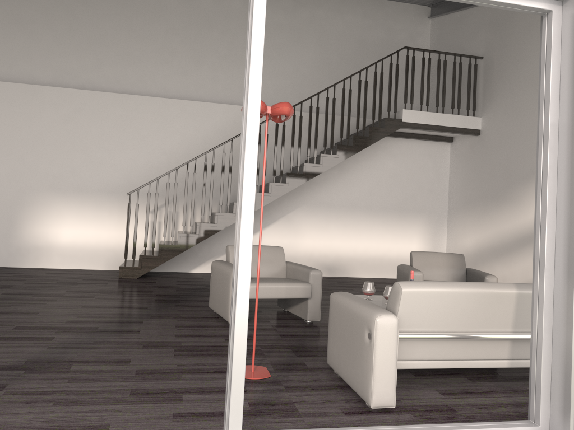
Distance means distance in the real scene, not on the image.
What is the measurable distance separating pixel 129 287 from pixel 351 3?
7417mm

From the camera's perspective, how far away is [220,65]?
9.85m

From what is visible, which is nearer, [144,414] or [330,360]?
[144,414]

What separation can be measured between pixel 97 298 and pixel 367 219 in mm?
5237

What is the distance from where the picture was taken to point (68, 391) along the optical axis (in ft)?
9.08

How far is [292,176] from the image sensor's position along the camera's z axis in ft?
26.4

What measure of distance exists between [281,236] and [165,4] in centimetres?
504

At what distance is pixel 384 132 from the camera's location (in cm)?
841

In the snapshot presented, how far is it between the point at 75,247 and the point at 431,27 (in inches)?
333

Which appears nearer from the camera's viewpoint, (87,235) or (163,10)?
(87,235)

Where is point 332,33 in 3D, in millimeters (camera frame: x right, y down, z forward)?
(954, -3385, 10373)

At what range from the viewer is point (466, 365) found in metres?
2.95

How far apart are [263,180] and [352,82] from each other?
7.63 metres

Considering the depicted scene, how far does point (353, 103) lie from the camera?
10.4 meters

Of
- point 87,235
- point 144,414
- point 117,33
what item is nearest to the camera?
point 144,414

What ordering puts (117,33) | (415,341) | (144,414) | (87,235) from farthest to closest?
(117,33), (87,235), (415,341), (144,414)

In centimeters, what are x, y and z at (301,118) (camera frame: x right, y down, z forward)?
(23, -126, 811)

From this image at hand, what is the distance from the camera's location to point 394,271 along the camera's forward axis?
9430mm

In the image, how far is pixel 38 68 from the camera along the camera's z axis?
9136mm

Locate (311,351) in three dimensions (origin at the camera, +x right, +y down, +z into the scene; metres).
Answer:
(0.19, 1.22, 3.88)

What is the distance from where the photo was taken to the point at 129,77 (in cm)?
947

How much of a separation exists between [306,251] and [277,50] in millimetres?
4161

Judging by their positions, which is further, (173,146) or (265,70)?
(265,70)
